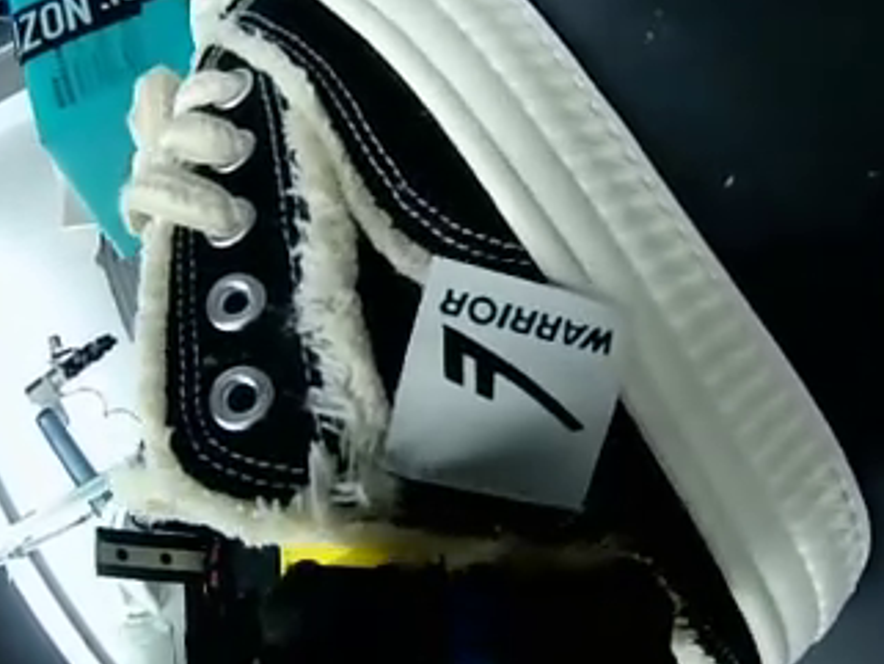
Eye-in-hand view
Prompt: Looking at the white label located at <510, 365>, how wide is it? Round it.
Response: Somewhere near 4 cm.

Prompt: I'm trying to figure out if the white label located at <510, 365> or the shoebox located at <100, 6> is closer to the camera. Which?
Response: That's the white label.

